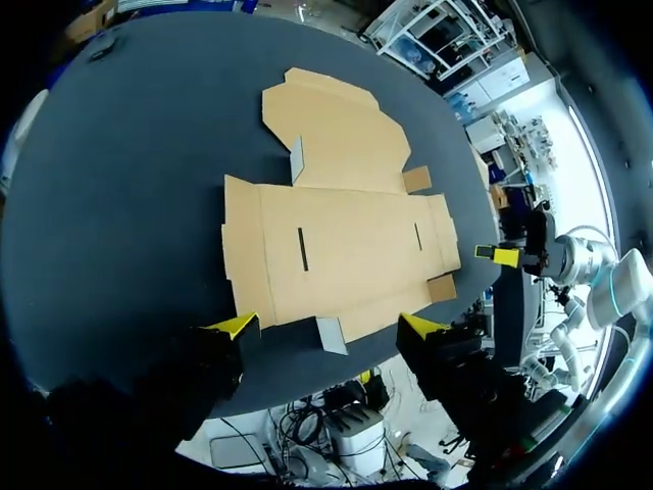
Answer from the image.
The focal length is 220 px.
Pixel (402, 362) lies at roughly 1.23 metres from the camera.
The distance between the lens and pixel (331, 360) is 0.21 metres.
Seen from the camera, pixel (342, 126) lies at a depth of 0.28 metres.
